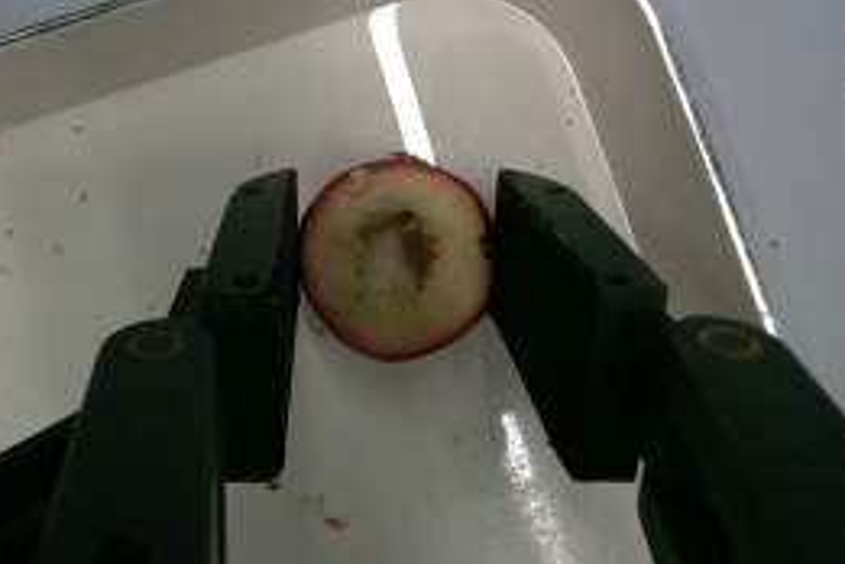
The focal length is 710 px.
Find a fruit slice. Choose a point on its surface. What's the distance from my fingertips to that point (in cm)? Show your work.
Where the fingertips would meet: at (391, 222), depth ≈ 11.2 cm
Fruit slice: at (396, 218), depth ≈ 8.5 cm
Forward = object depth - fingertip depth = 8.5 - 11.2 = -2.7 cm
Right of the fingertips ≈ -0.1 cm
Down from the fingertips ≈ -0.2 cm
Total distance = √(forward² + right² + down²) = √((-2.7)² + (-0.1)² + (-0.2)²) = 2.7 cm
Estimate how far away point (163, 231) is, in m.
0.118
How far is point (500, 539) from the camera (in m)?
0.112
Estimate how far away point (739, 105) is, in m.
0.121
